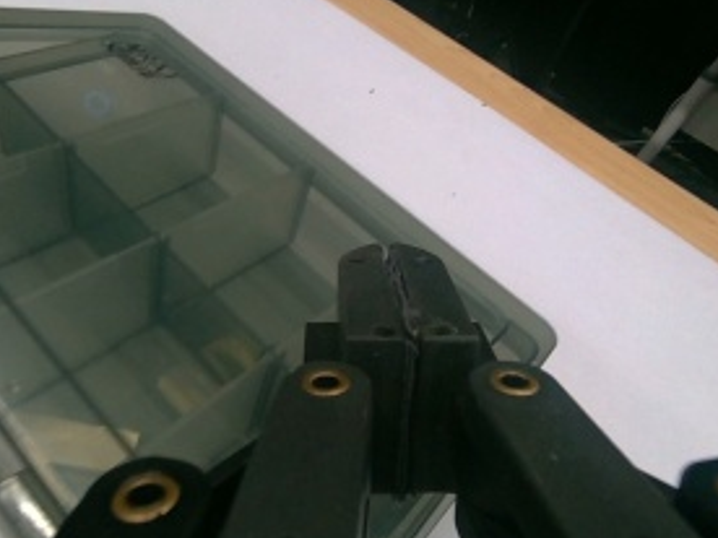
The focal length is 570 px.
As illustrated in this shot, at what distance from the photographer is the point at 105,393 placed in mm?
166

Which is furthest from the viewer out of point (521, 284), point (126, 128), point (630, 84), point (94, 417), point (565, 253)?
point (630, 84)

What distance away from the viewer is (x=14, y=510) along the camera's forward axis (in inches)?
3.35

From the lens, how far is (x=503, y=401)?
0.067 metres

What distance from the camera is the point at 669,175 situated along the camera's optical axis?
1782 millimetres

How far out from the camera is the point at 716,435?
0.228 meters

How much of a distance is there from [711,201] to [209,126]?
1.916 metres

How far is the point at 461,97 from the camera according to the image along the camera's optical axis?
0.349 metres

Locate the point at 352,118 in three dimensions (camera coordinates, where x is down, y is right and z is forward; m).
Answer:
(-0.081, -0.004, 0.301)

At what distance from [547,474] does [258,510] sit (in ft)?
0.091

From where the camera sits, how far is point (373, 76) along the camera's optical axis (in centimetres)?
33.8

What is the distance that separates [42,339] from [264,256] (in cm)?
8.5

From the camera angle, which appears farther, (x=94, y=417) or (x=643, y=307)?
(x=643, y=307)

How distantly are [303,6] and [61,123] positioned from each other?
23.8 centimetres

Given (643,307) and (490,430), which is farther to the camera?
(643,307)

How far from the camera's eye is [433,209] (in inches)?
10.65

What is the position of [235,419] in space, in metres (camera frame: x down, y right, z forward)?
(0.035, -0.029, 0.132)

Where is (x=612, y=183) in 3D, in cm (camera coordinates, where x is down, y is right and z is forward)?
(-5.7, 16.6, 37.5)

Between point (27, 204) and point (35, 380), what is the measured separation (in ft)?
0.187

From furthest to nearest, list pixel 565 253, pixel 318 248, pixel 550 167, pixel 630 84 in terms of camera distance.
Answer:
pixel 630 84, pixel 550 167, pixel 565 253, pixel 318 248

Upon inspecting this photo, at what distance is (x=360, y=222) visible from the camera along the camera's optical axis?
0.634 feet

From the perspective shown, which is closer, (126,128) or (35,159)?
(35,159)

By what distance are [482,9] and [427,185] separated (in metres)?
1.788
